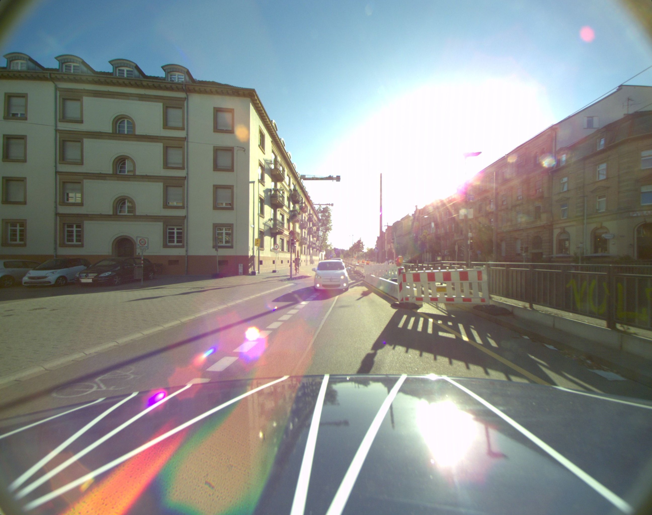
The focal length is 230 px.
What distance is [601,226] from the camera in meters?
24.7

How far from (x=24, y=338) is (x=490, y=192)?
183 ft

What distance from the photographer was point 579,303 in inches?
151

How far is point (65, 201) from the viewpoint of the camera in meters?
17.6

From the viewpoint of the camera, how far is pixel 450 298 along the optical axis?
802cm

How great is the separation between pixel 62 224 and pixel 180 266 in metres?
9.08

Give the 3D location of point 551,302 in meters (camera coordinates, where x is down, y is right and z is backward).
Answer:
(0.81, 4.27, -4.37)

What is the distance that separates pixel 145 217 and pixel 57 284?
24.5ft

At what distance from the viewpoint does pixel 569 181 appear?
28363mm

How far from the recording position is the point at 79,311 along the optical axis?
7.27 metres

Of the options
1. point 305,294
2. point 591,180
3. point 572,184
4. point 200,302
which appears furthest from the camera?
point 572,184

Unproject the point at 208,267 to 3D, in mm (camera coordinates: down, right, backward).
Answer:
(637, -9614, -18587)

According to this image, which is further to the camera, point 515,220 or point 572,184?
point 515,220

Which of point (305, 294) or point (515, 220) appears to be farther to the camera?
point (515, 220)

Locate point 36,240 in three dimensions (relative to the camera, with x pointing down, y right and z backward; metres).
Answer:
(-1.51, -22.01, -17.30)

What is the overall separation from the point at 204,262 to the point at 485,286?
744 inches

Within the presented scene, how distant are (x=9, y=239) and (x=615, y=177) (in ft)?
179

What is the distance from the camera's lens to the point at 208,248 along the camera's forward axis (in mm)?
18608

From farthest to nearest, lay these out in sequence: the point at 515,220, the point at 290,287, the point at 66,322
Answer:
the point at 515,220
the point at 290,287
the point at 66,322

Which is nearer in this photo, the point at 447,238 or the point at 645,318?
the point at 645,318

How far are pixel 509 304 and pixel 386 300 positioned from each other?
4.19m

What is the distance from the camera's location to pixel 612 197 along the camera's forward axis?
2383cm

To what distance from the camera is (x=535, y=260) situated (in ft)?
111
